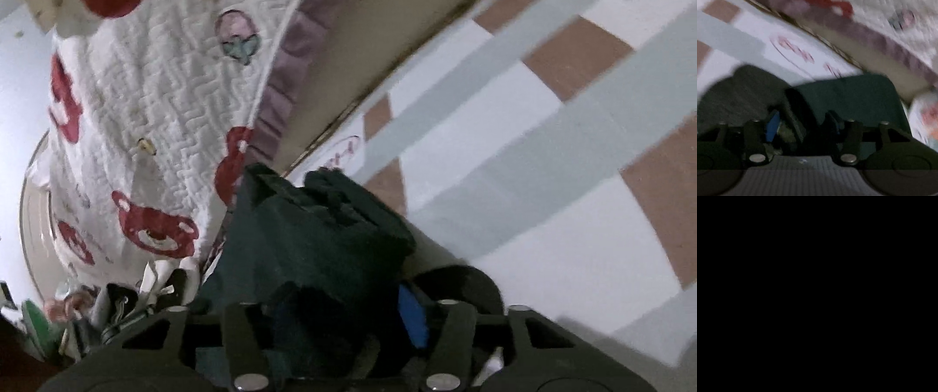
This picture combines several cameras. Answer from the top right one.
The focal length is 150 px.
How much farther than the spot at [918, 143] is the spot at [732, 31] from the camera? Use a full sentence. From the viewpoint, the spot at [732, 31] is farther than the spot at [918, 143] by approximately 12.9cm.
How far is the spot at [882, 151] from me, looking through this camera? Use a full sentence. The spot at [882, 151] is at a depth of 7.0cm.
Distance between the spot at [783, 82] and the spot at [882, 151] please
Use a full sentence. The distance of the spot at [783, 82] from the spot at [882, 151] is about 19.0cm.
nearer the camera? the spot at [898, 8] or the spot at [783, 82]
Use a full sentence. Out of the spot at [898, 8] and the spot at [783, 82], closest to the camera is the spot at [783, 82].
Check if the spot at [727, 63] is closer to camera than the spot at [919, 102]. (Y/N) Y
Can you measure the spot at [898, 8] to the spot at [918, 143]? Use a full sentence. The direct distance between the spot at [898, 8] and the spot at [918, 143] works out to 35.4cm.
